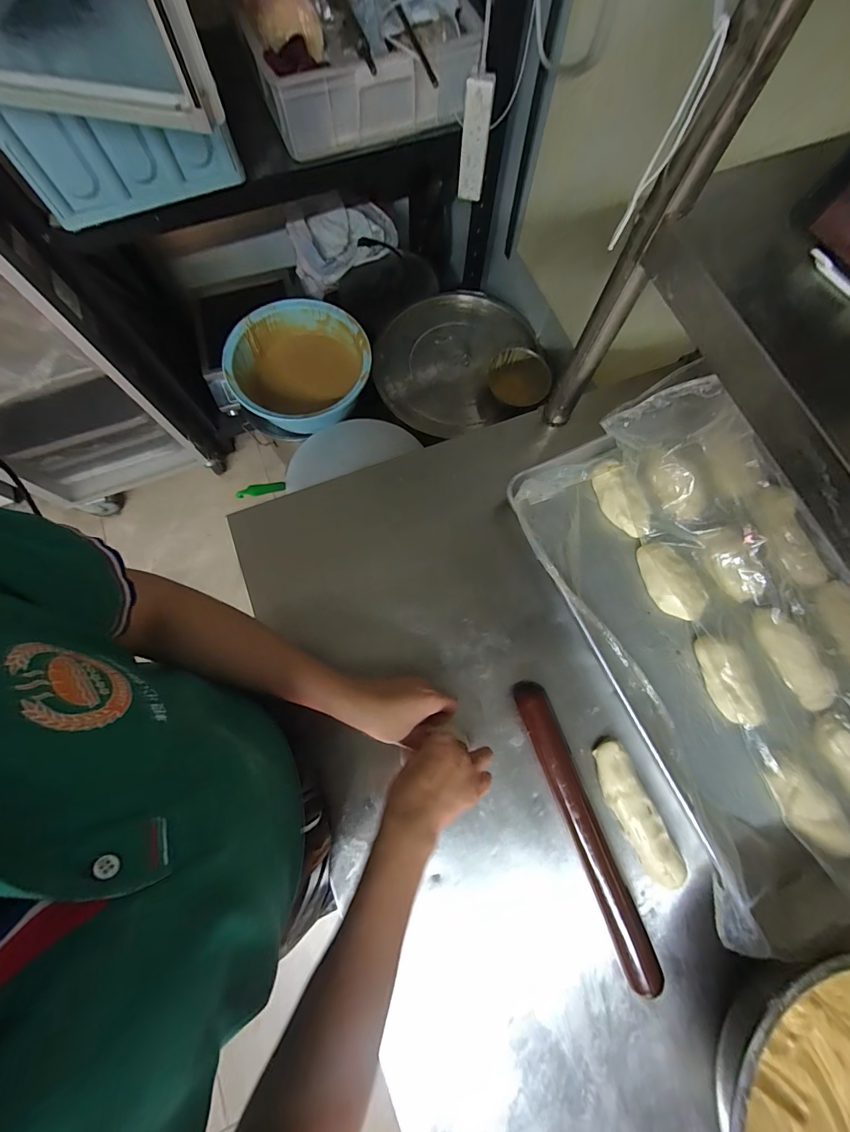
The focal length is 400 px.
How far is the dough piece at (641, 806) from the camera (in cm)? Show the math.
Endpoints: (597, 743), (677, 890)
Physical size ≈ 20.0 cm
Size in pixels = sqrt((677 - 597)^2 + (890 - 743)^2) = 167 px
Distance = focal length * physical size / size in pixels = 400 * 20.0 / 167 = 47.9 cm
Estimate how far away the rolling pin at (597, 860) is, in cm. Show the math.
Endpoints: (524, 681), (654, 999)
Physical size ≈ 40.0 cm
Size in pixels = sqrt((654 - 524)^2 + (999 - 681)^2) = 344 px
Distance = focal length * physical size / size in pixels = 400 * 40.0 / 344 = 46.5 cm
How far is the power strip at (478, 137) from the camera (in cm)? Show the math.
Endpoints: (481, 74), (470, 202)
Physical size ≈ 27.4 cm
Size in pixels = sqrt((481 - 470)^2 + (202 - 74)^2) = 128 px
Distance = focal length * physical size / size in pixels = 400 * 27.4 / 128 = 85.6 cm
